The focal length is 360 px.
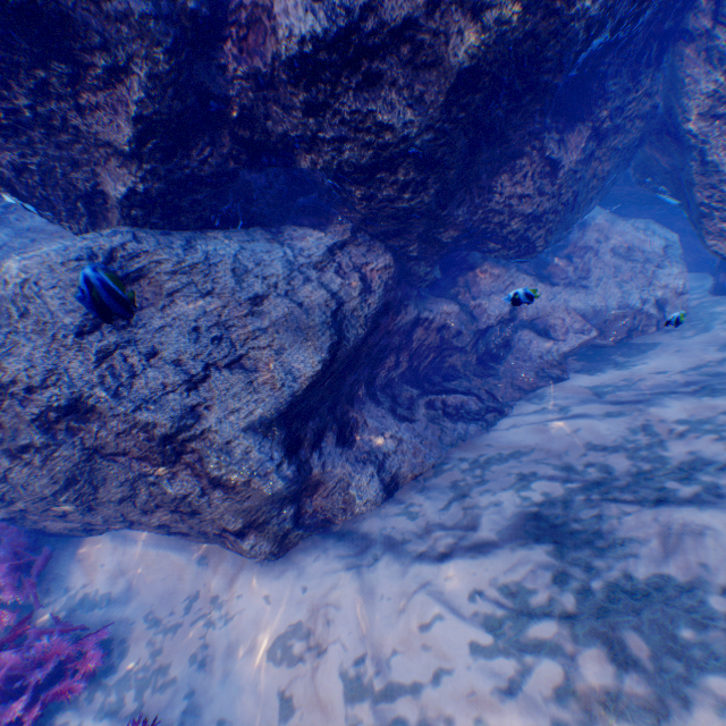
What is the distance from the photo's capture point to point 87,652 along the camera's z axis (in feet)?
13.2

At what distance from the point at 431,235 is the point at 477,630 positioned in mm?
4112

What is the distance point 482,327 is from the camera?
6383mm

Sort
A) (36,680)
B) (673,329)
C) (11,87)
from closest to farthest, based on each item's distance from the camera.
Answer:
(11,87)
(36,680)
(673,329)

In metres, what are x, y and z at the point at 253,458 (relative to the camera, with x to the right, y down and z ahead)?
(-1.14, 1.00, 3.79)

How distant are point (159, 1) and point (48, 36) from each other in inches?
30.2

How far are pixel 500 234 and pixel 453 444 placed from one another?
2.95 metres

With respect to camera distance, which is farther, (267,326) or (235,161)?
(267,326)

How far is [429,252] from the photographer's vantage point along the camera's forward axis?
4.94 metres

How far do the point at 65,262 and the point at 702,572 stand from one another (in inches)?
215

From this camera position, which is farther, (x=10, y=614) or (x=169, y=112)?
(x=10, y=614)

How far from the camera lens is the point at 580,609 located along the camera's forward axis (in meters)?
2.42

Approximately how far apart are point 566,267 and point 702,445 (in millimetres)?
4397

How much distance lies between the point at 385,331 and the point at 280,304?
67.0 inches

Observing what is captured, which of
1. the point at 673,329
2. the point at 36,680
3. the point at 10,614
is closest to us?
the point at 36,680

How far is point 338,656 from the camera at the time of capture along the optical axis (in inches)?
116

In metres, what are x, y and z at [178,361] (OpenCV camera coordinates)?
(-1.81, -0.02, 3.55)

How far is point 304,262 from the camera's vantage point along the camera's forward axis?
4277 millimetres

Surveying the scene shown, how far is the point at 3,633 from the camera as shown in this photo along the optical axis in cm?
442

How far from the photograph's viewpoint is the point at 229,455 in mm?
3766

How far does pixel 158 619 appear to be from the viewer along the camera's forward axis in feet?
13.8

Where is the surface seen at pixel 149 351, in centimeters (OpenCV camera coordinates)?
(-203, -11, 345)

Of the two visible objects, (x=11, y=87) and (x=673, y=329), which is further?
(x=673, y=329)
